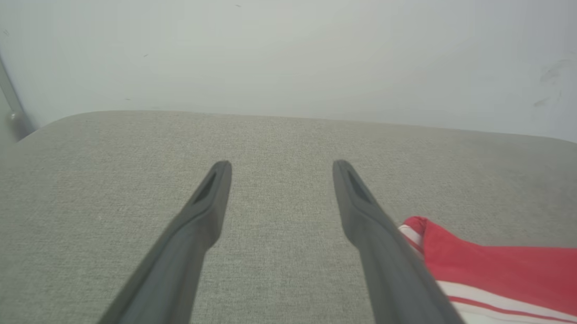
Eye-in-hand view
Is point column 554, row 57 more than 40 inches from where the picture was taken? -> Nope
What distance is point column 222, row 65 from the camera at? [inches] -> 23.4 inches
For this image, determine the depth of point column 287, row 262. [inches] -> 8.6 inches
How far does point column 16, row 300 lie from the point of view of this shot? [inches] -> 7.0 inches
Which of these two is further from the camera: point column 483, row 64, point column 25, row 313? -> Point column 483, row 64
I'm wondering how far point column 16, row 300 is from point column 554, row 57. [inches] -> 42.6 inches
